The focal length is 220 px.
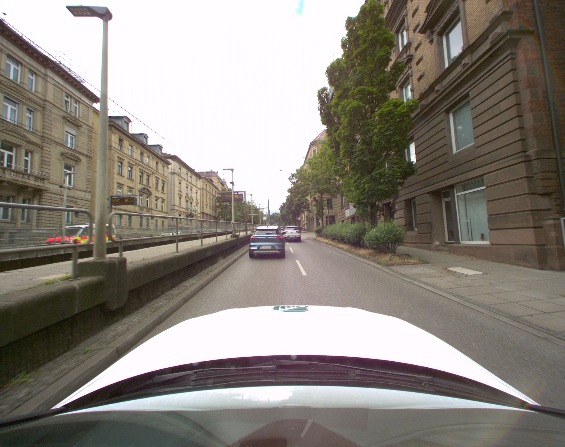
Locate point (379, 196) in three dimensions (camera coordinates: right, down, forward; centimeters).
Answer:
(409, -113, 901)

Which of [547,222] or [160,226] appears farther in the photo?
[160,226]

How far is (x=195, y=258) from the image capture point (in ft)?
20.4

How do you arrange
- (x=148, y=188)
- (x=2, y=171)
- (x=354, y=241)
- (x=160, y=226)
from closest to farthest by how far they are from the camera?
(x=354, y=241)
(x=2, y=171)
(x=148, y=188)
(x=160, y=226)

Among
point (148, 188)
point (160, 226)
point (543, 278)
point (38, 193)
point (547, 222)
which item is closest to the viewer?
point (543, 278)

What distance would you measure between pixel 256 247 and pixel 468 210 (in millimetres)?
9110

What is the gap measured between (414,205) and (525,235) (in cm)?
614

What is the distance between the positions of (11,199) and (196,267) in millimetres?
23220

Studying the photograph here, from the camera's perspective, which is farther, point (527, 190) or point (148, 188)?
point (148, 188)

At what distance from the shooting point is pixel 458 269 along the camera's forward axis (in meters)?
6.44

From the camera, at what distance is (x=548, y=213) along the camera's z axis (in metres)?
6.07

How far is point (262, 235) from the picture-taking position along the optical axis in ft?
31.9

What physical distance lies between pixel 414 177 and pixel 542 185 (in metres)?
5.64

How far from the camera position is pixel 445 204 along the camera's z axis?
1009cm

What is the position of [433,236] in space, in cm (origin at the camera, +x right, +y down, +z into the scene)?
(720, 60, 1013)

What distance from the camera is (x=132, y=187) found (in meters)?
32.3

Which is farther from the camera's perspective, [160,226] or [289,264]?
[160,226]

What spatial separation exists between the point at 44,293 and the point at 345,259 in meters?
9.27

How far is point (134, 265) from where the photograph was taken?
3.71 metres

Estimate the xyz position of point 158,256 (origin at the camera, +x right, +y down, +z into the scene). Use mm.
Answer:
(-2826, 733, 5035)

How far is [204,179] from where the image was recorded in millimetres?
64062

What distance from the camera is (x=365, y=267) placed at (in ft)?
26.0

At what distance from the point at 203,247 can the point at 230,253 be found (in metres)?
4.02
